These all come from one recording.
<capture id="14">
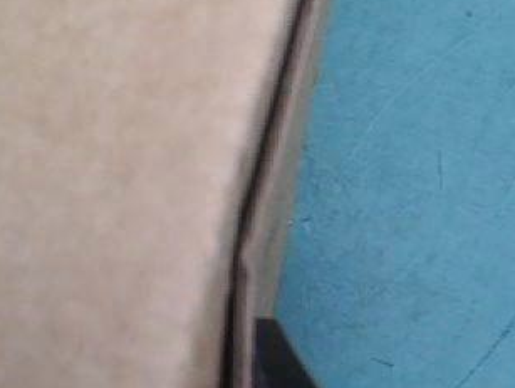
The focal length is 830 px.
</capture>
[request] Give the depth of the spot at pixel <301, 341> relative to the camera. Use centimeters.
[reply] approx. 26.1 cm
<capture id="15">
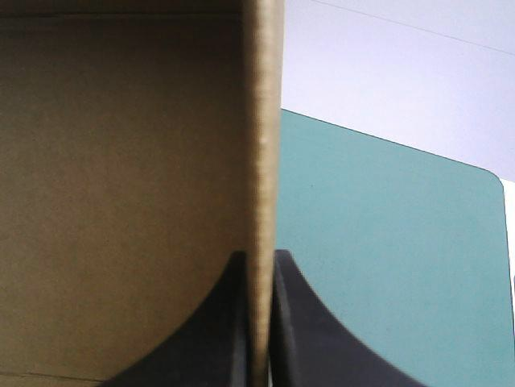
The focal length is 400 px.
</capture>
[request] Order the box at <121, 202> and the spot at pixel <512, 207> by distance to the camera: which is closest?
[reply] the box at <121, 202>
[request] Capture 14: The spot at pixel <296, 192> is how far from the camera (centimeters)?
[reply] approx. 27.3 cm
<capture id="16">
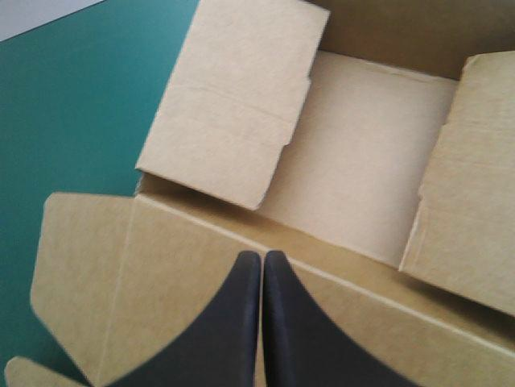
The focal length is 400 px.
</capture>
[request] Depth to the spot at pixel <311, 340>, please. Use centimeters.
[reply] approx. 7.4 cm
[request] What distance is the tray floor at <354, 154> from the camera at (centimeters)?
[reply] approx. 36.4 cm
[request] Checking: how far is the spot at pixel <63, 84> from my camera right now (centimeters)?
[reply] approx. 47.4 cm
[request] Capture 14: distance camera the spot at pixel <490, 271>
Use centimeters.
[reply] approx. 26.6 cm
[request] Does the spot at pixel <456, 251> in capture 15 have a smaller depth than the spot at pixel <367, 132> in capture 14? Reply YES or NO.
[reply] NO
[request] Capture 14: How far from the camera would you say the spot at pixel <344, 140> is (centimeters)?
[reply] approx. 27.7 cm
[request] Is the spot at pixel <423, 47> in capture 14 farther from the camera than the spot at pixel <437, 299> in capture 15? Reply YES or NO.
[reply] NO
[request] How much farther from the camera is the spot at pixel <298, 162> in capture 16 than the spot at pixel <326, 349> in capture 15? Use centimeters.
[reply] 30.6 cm
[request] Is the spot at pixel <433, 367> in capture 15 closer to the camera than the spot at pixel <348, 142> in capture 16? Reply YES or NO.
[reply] NO
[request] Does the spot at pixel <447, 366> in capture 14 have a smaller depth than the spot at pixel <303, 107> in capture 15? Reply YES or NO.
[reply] YES
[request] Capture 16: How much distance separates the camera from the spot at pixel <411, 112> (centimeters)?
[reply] approx. 35.8 cm
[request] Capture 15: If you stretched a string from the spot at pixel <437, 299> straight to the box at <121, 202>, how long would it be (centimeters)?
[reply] approx. 50.9 cm
